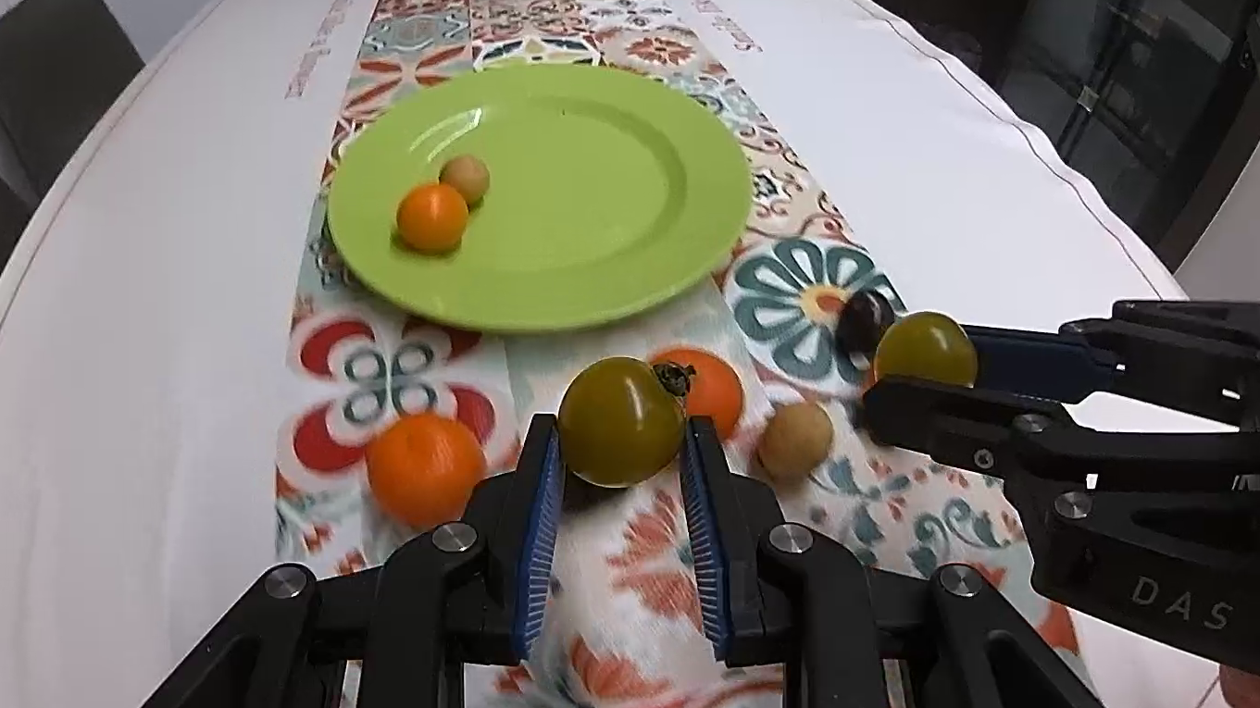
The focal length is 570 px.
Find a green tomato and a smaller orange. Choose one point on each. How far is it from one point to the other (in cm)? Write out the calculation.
Green tomato: at (929, 345), depth ≈ 13.4 cm
Smaller orange: at (434, 212), depth ≈ 24.0 cm
Difference in the image plane ≈ 17.0 cm
Depth difference = 24.0 − 13.4 = 10.6 cm
Straight-line distance = √(difference in the image plane² + depth difference²) = √(17.0² + 10.6²) = 20.0 cm
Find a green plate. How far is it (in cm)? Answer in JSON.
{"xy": [619, 191], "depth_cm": 29.6}
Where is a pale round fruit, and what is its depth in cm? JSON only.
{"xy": [794, 445], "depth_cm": 18.5}
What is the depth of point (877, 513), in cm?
18.8
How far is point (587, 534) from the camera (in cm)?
18.1
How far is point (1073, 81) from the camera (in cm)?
100.7
